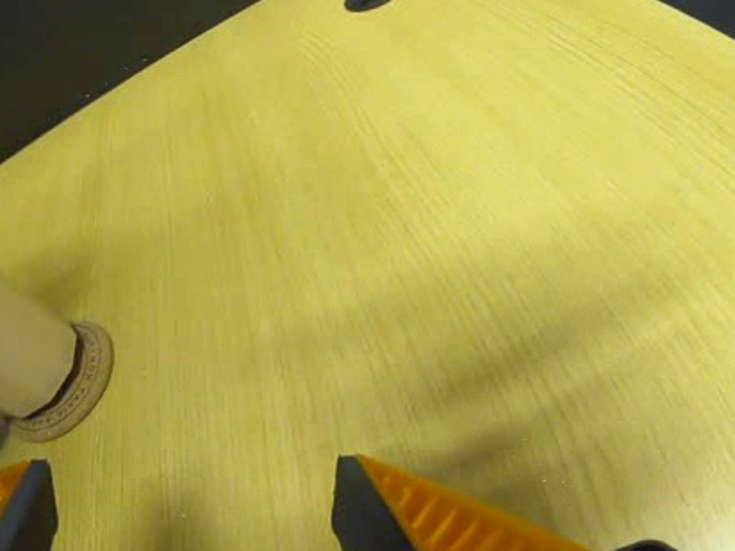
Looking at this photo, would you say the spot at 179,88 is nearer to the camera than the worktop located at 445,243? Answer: nope
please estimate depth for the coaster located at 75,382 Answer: 11 inches
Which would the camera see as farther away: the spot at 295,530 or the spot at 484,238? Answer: the spot at 484,238
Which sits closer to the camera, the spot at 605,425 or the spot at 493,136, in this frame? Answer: the spot at 605,425
